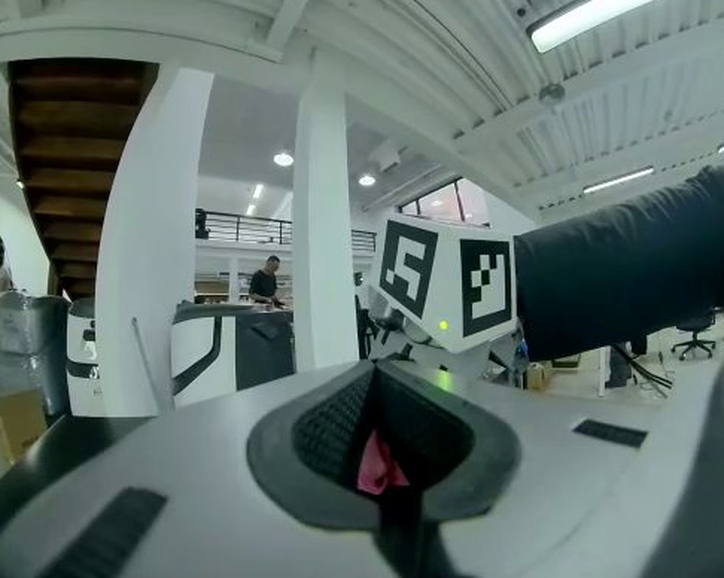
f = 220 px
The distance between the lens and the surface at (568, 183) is 2471 millimetres.
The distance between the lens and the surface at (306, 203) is 939 millimetres.
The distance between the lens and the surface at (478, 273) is 112 millimetres.
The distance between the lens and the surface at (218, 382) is 1066 millimetres.
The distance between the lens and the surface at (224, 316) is 1118 millimetres.
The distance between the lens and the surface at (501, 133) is 1556 millimetres.
